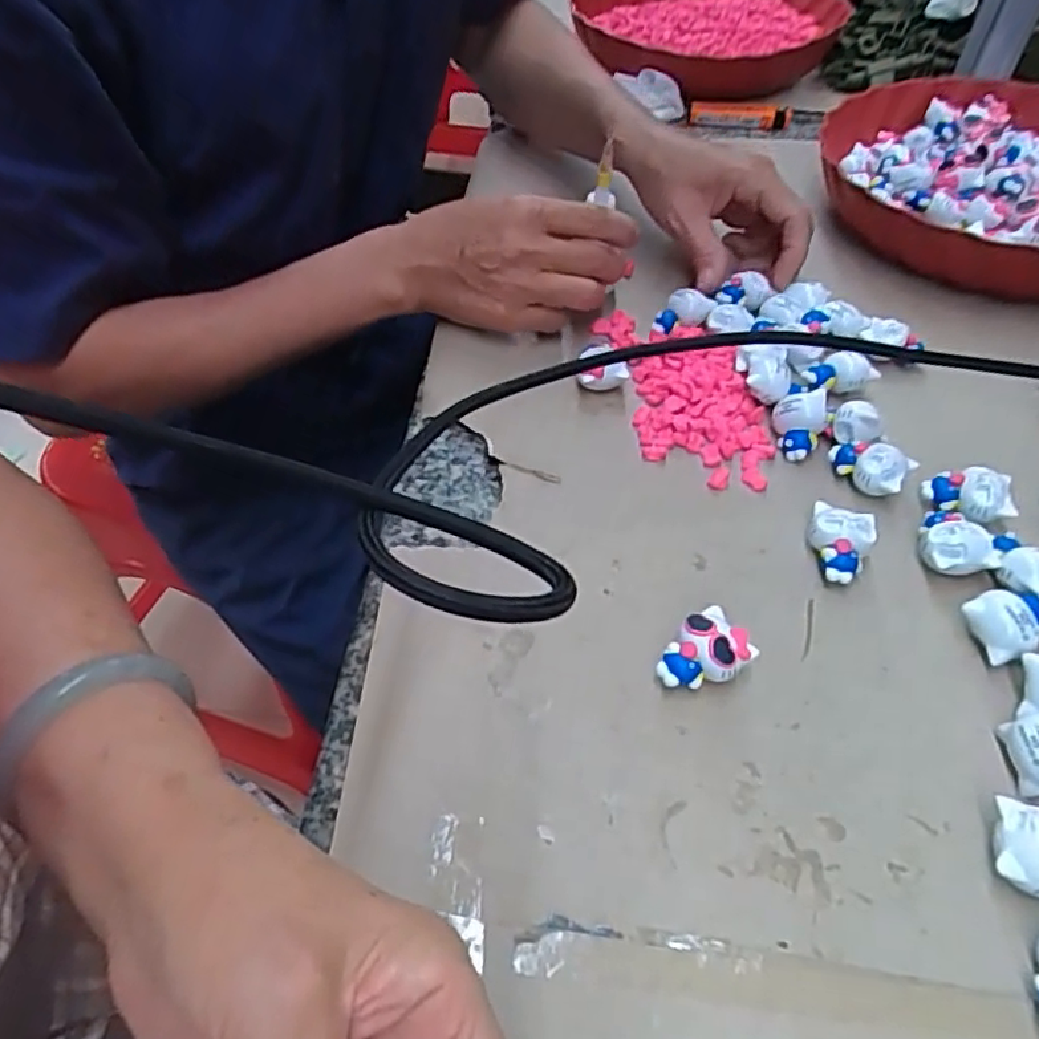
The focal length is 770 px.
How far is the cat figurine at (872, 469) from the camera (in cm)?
35.3
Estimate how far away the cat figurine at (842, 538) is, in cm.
32.8
